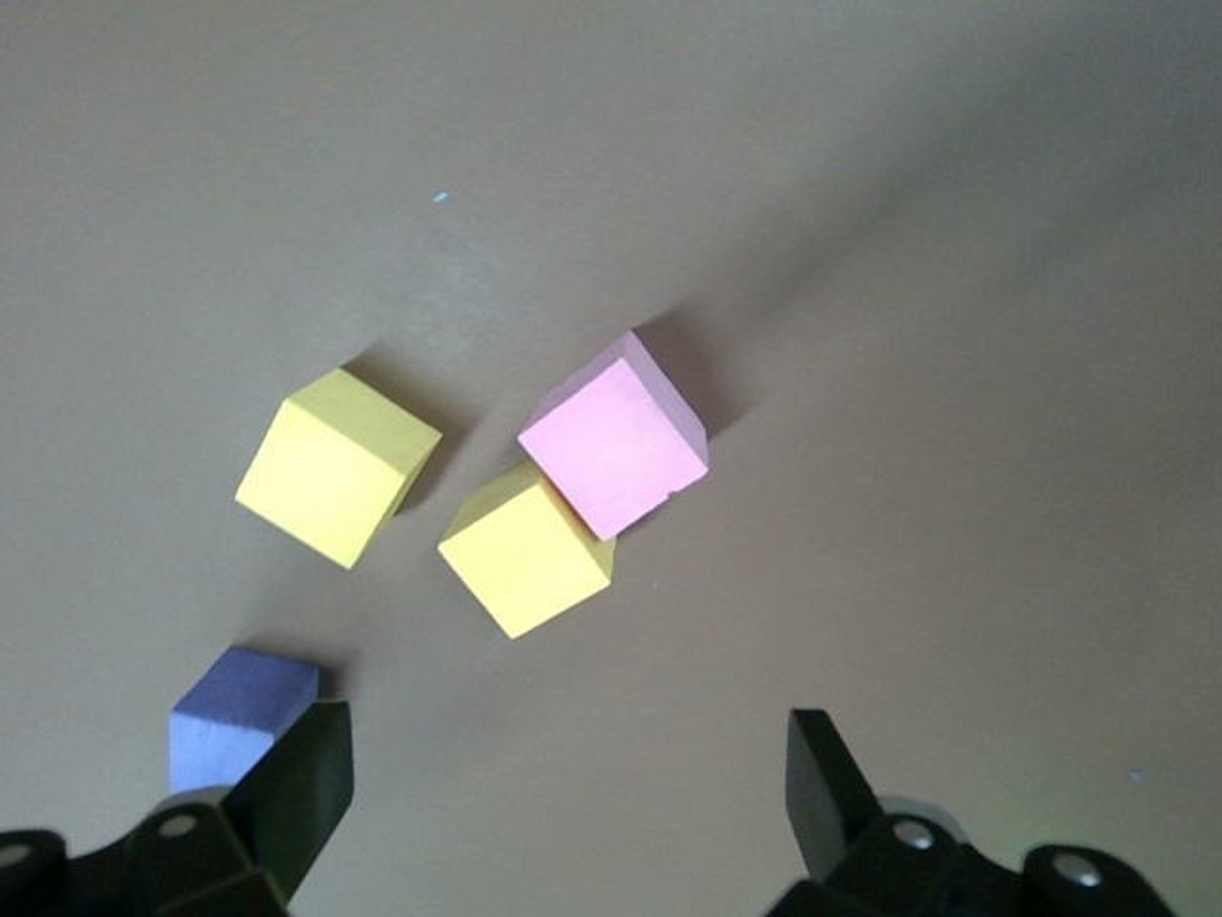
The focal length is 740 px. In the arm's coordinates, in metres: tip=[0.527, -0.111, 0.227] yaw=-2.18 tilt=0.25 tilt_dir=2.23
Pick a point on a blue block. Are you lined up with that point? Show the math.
Blue block: pixel (252, 696)
Where the gripper would land: (623, 479)
Offset right in the picture ≈ -0.214 m
Offset up in the picture ≈ -0.142 m
Picture right, in the arm's axes = (cos(yaw), sin(yaw)) = (cos(-2.18), sin(-2.18)) = (-0.572, -0.820)
Picture up, in the arm's axes = (-sin(yaw), cos(yaw)) = (0.820, -0.572)
Move = offset right · picture right + offset up · picture up = -0.214 · (-0.572, -0.820) + (-0.142) · (0.820, -0.572) = (0.006, 0.257) m
New position = tip + move = (0.527, -0.111) + (0.006, 0.257) = (0.533, 0.146) m
Length of the move = √(0.006² + 0.257²) = 0.257 m
Lined up (within 0.02 m)? 0.257 ≥ 0.02, so no
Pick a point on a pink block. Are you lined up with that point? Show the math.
Pink block: pixel (613, 434)
Where the gripper would land: (623, 479)
Offset right in the picture ≈ -0.003 m
Offset up in the picture ≈ 0.021 m
Picture right, in the arm's axes = (cos(yaw), sin(yaw)) = (cos(-2.18), sin(-2.18)) = (-0.572, -0.820)
Picture up, in the arm's axes = (-sin(yaw), cos(yaw)) = (0.820, -0.572)
Move = offset right · picture right + offset up · picture up = -0.003 · (-0.572, -0.820) + 0.021 · (0.820, -0.572) = (0.019, -0.010) m
New position = tip + move = (0.527, -0.111) + (0.019, -0.010) = (0.546, -0.121) m
Length of the move = √(0.019² + (-0.010)²) = 0.021 m
Lined up (within 0.02 m)? 0.021 ≥ 0.02, so no
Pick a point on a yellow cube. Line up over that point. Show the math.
Yellow cube: pixel (340, 457)
Where the gripper would land: (623, 479)
Offset right in the picture ≈ -0.128 m
Offset up in the picture ≈ 0.010 m
Picture right, in the arm's axes = (cos(yaw), sin(yaw)) = (cos(-2.18), sin(-2.18)) = (-0.572, -0.820)
Picture up, in the arm's axes = (-sin(yaw), cos(yaw)) = (0.820, -0.572)
Move = offset right · picture right + offset up · picture up = -0.128 · (-0.572, -0.820) + 0.010 · (0.820, -0.572) = (0.081, 0.099) m
New position = tip + move = (0.527, -0.111) + (0.081, 0.099) = (0.608, -0.012) m
Length of the move = √(0.081² + 0.099²) = 0.128 m
Lined up to begin with (within 0.02 m)? 0.128 ≥ 0.02, so no
